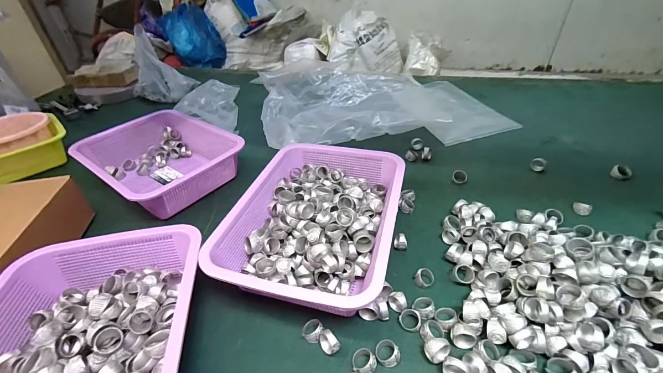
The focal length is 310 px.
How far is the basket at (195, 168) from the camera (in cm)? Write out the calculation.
Endpoints: (67, 151), (240, 151)
Actual size ≈ 35.3 cm
Size in pixels = 240 - 67 = 173 px
Distance = focal length · actual size / size in pixels = 310 · 35.3 / 173 = 63.3 cm
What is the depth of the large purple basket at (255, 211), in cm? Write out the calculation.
Endpoints: (200, 247), (384, 284)
Actual size ≈ 28.4 cm
Size in pixels = √((384 - 200)² + (284 - 247)²) = 188 px
Distance = focal length · actual size / size in pixels = 310 · 28.4 / 188 = 46.8 cm
